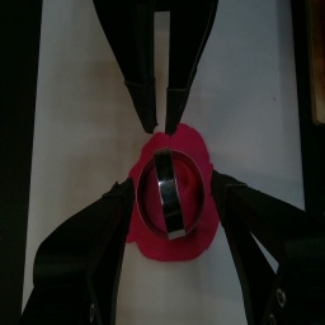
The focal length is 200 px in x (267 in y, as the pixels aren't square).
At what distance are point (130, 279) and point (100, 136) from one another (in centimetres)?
11.7

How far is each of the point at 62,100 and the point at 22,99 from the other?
0.163 ft

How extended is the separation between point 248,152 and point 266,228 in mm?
137

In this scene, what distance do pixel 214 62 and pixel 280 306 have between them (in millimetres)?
194

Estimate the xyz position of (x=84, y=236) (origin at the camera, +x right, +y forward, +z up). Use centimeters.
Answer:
(-3.1, 7.9, -2.2)

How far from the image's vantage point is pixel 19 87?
0.762 ft

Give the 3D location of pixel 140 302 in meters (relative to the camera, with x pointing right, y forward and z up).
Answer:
(-0.021, 0.197, -0.105)

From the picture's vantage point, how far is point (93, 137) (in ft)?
0.72

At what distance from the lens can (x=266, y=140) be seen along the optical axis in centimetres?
20.7

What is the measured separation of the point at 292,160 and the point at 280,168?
13mm

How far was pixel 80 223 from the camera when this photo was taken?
88 millimetres

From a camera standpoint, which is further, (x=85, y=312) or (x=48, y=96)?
(x=48, y=96)

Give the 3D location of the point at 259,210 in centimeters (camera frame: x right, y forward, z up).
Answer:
(4.4, 8.8, -1.6)

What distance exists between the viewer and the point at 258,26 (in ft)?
0.74

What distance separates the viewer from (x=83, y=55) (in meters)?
0.23

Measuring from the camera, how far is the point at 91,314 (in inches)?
2.98

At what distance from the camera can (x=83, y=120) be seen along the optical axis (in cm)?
22.3

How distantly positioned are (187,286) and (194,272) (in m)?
0.01

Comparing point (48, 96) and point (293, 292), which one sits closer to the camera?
point (293, 292)

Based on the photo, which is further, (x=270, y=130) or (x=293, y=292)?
(x=270, y=130)

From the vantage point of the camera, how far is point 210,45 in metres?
0.23
